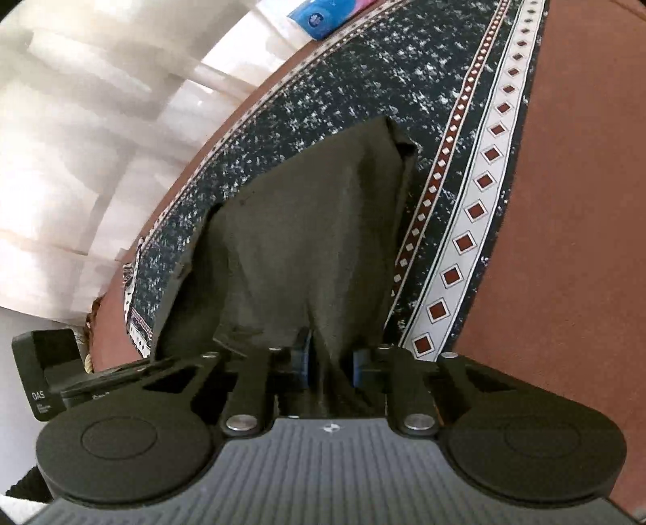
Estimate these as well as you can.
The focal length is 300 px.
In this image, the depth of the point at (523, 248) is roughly 13 cm.
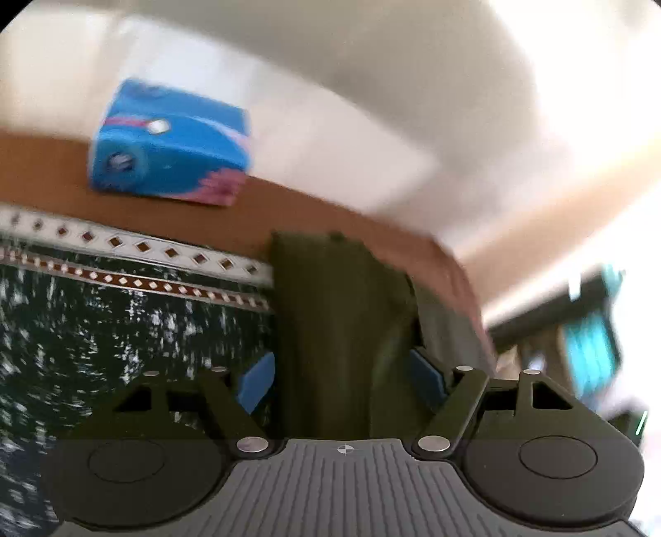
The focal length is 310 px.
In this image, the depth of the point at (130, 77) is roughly 20 cm.
